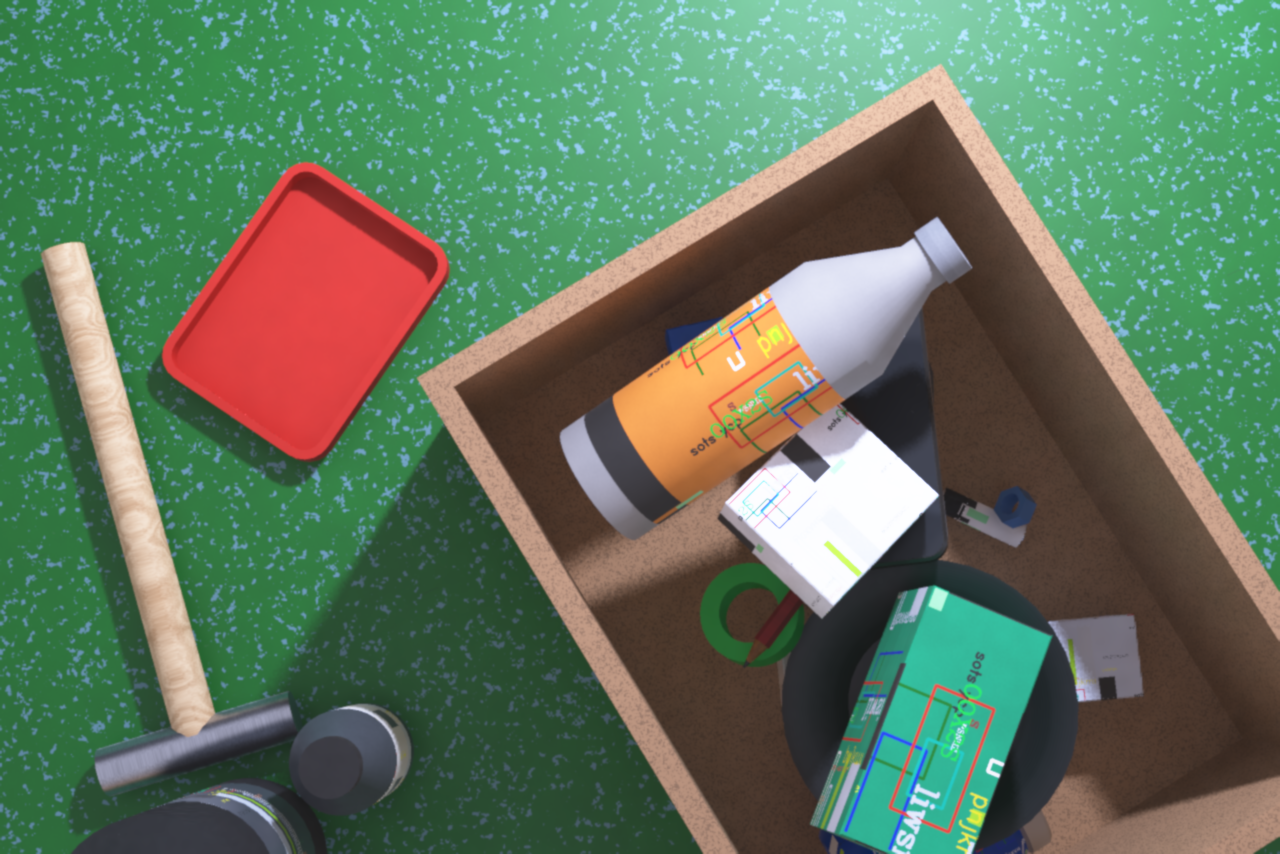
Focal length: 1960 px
**The battery at (981, 518) — depth (cm)?**
109.4

**The box at (826, 507) — depth (cm)?**
95.8

**The tray at (306, 312) — depth (cm)?**
111.8

**The hammer at (149, 565) — depth (cm)?**
108.0

**Pixel (975, 242) — depth (cm)?**
103.5

**Pixel (1271, 849) — depth (cm)?**
109.3

